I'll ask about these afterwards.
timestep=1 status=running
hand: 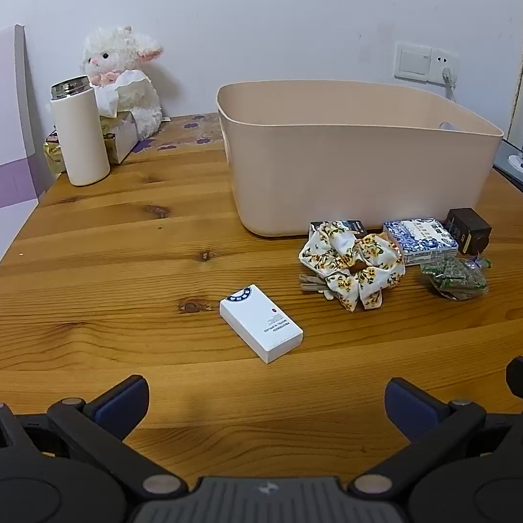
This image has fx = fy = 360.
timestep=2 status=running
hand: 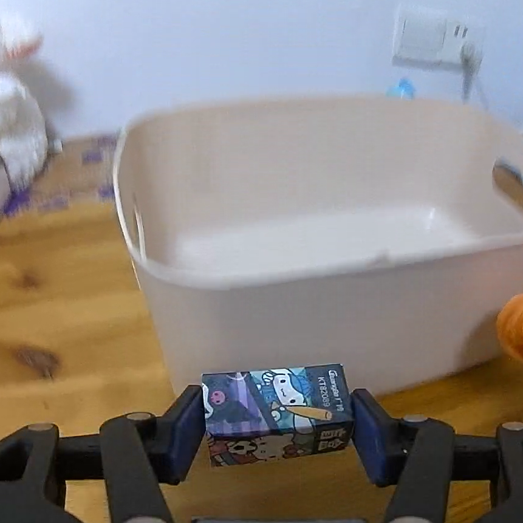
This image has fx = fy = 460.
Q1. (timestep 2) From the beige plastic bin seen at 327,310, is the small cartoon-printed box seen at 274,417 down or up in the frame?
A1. down

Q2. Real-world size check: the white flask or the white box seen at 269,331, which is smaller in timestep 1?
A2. the white box

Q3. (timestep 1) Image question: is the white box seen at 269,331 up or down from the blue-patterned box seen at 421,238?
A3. down

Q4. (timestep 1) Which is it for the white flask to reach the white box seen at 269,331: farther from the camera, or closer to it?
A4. closer

